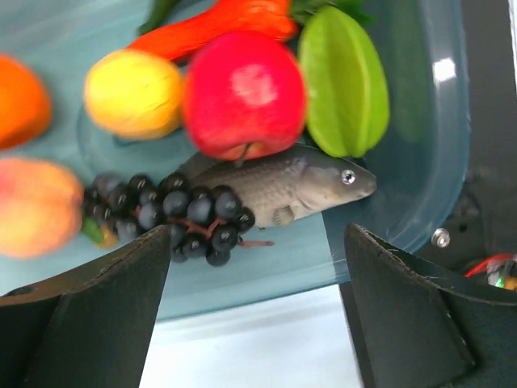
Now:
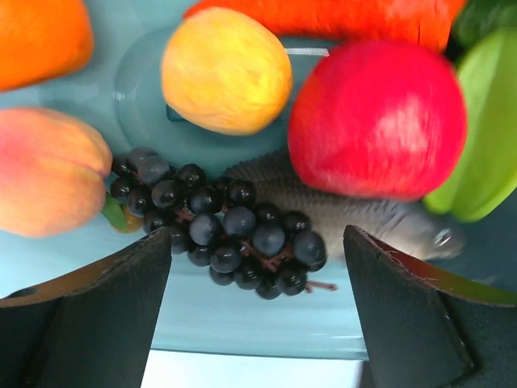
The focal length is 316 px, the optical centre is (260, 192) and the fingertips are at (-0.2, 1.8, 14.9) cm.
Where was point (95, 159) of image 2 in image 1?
[65, 187]
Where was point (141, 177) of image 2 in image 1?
[101, 192]
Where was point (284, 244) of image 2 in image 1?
[211, 210]
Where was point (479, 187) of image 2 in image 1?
[348, 122]
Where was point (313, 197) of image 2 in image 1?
[235, 173]
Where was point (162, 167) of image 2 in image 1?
[116, 181]
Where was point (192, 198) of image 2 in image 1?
[140, 196]
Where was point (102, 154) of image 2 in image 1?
[71, 184]
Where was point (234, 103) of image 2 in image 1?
[136, 107]
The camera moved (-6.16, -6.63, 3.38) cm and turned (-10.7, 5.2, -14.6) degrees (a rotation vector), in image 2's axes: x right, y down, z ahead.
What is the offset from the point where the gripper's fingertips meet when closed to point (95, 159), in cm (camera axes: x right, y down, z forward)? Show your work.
Match in image 1: (65, 187)
Lens distortion: small
Without the rotation = (65, 187) rotated by (10.7, -5.2, 14.6) degrees = (31, 67)
Disparity in y = 67 - 159 = -92 px
Pixels from centre = 67 - 192 = -125 px
Depth = (focal length × move down - pixels from centre × move ahead) / disparity = (316 × (-6.63) - (-125) × 3.38) / (-92) = (-2095.08 - (-422.5)) / (-92) = -1672.58 / (-92) = 18.2 cm
Right of the camera = (x - centre x) × depth / focal length = (95 - 260) × 18.2 / 316 = -9.5 cm
Down from the camera = (y - centre y) × depth / focal length = (159 - 192) × 18.2 / 316 = -1.9 cm
From the fingertips = (right, down, depth) - fingertips = (-9.5, -1.9, 18.2) - (-0.2, 1.8, 14.9) = (-9.3, -3.7, 3.3) cm
Between the fingers? no
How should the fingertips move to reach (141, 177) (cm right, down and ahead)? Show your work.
Match in image 1: (101, 192)
Lens distortion: small
Without the rotation = (101, 192) rotated by (10.7, -5.2, 14.6) degrees = (71, 83)
Disparity in y = 83 - 177 = -94 px
Pixels from centre = 83 - 192 = -109 px
Depth = (focal length × move down - pixels from centre × move ahead) / disparity = (316 × (-6.63) - (-109) × 3.38) / (-94) = (-2095.08 - (-368.42)) / (-94) = -1726.66 / (-94) = 18.4 cm
Right of the camera = (x - centre x) × depth / focal length = (141 - 260) × 18.4 / 316 = -6.9 cm
Down from the camera = (y - centre y) × depth / focal length = (177 - 192) × 18.4 / 316 = -0.9 cm
From the fingertips = (right, down, depth) - fingertips = (-6.9, -0.9, 18.4) - (-0.2, 1.8, 14.9) = (-6.7, -2.7, 3.5) cm
Between the fingers? no
